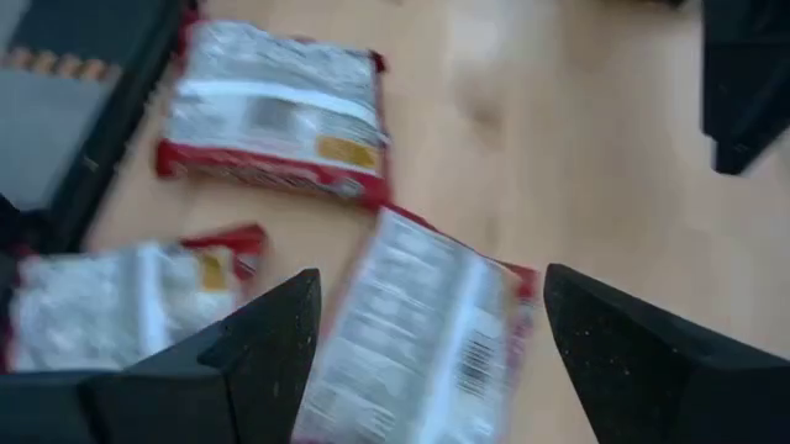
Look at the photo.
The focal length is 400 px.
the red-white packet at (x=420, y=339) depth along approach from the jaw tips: 6 cm
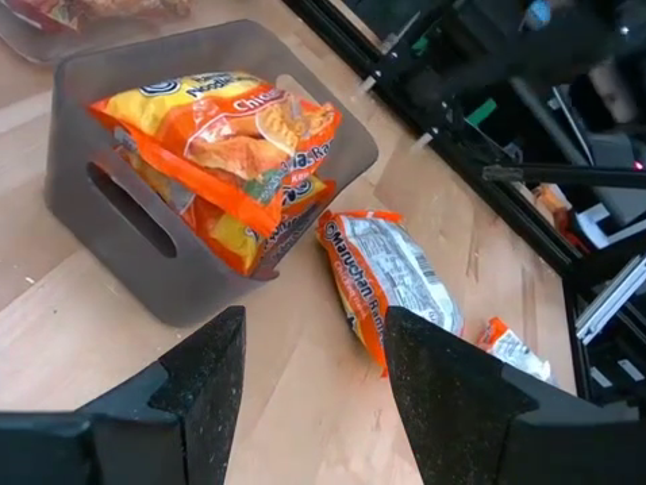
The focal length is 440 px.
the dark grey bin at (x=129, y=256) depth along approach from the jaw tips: 11 cm
